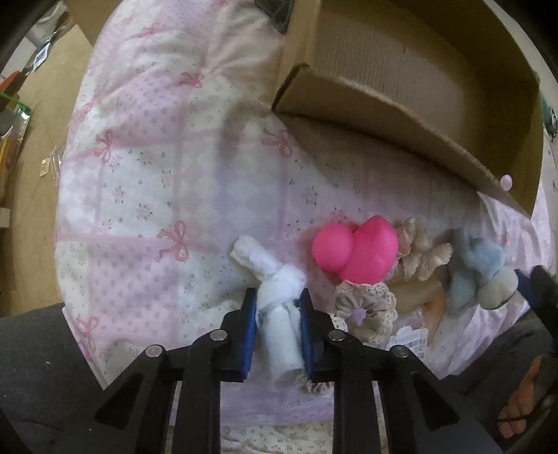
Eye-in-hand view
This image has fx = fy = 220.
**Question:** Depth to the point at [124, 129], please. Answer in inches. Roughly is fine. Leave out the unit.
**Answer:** 4

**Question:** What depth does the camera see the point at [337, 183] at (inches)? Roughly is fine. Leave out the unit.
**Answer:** 5

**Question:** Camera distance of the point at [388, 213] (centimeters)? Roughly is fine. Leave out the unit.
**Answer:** 14

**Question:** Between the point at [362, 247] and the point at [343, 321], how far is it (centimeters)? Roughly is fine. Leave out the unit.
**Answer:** 4

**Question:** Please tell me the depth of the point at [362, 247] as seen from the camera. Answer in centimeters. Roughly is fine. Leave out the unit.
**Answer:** 11

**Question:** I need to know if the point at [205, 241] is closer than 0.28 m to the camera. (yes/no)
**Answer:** yes

